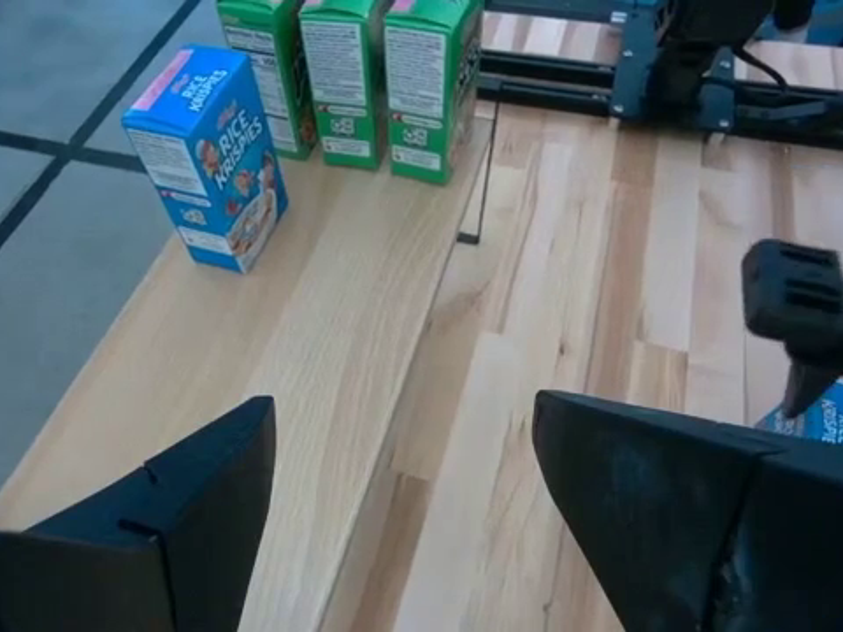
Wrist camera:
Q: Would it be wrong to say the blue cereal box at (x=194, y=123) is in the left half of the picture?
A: No
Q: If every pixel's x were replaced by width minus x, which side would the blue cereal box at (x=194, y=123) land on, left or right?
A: Right
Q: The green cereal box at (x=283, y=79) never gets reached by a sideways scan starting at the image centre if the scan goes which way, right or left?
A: Right
